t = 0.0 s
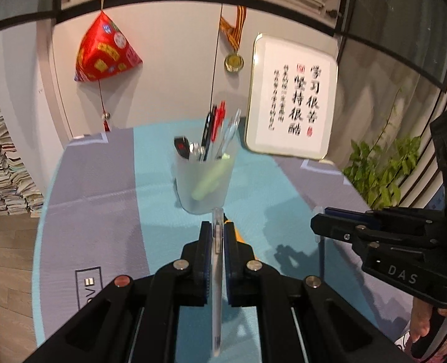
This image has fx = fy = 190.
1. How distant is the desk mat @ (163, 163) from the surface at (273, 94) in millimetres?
roughly 240 millimetres
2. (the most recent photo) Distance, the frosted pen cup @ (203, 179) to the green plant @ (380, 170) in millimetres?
roughly 748 millimetres
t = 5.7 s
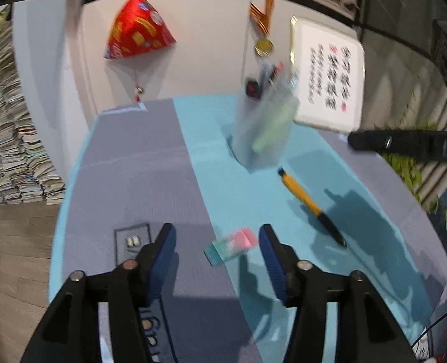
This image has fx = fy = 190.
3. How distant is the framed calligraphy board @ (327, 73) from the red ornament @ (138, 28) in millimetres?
roughly 420 millimetres
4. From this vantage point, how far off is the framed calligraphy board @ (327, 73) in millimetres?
roughly 308 millimetres
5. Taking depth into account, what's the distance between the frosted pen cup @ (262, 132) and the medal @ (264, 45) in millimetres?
roughly 500 millimetres
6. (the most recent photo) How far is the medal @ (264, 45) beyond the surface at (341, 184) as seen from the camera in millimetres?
roughly 257 millimetres
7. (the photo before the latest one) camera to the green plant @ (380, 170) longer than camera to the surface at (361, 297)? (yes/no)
yes
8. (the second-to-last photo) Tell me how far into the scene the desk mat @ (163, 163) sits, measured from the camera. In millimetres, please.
roughly 316 millimetres
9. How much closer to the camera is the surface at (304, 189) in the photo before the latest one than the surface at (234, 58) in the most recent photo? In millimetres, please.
217 millimetres
